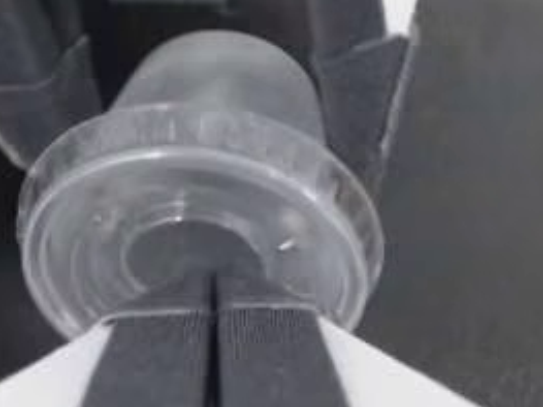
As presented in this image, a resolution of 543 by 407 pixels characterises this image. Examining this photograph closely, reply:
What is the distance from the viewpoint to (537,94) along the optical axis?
20.1cm

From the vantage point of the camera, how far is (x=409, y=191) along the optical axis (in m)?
0.191

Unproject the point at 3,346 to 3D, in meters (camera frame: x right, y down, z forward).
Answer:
(-0.035, 0.019, 0.172)

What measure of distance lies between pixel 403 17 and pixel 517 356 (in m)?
0.068

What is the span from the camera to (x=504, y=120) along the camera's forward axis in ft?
0.651

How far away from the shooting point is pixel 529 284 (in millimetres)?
189

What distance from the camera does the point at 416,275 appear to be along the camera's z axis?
186mm

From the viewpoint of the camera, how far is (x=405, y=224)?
0.619 ft

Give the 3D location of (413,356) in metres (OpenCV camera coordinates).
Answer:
(0.020, 0.021, 0.181)

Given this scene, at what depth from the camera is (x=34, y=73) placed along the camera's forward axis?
0.137 metres

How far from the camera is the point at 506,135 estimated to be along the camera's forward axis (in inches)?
7.78

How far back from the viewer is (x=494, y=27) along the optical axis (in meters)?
0.204

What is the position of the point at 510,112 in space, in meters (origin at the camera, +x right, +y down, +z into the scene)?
(0.036, -0.014, 0.199)
